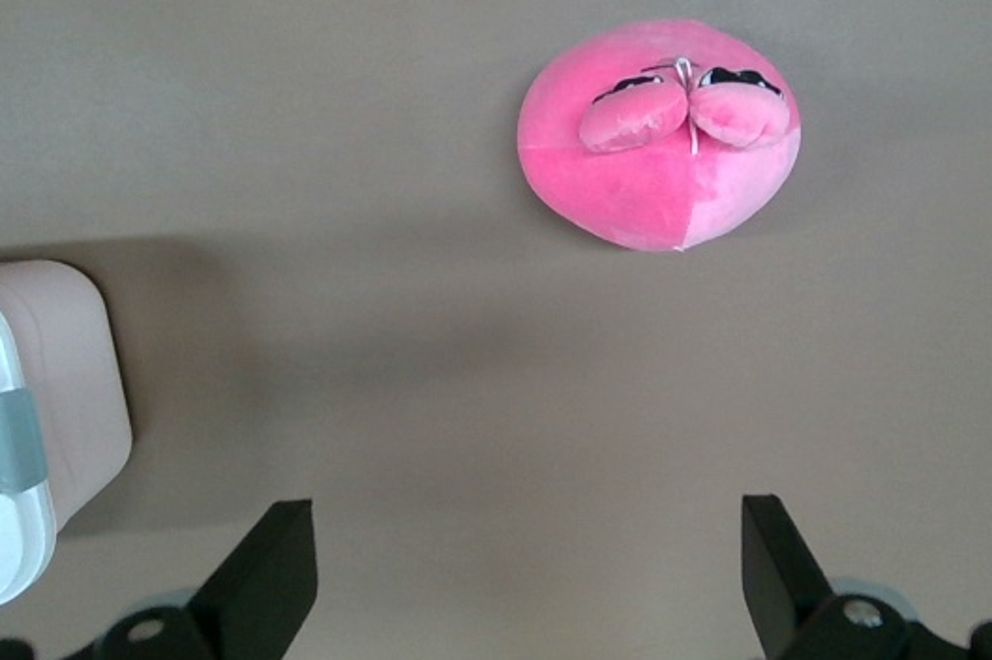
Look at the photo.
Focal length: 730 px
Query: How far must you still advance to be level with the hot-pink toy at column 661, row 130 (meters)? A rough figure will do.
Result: 0.23 m or so.
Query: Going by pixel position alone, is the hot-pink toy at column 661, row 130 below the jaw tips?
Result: No.
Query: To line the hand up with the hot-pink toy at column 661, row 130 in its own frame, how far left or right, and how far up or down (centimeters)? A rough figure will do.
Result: Shift 6 cm right and 10 cm up.
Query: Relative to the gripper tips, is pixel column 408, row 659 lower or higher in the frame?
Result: In the frame, pixel column 408, row 659 appears lower than the gripper tips.
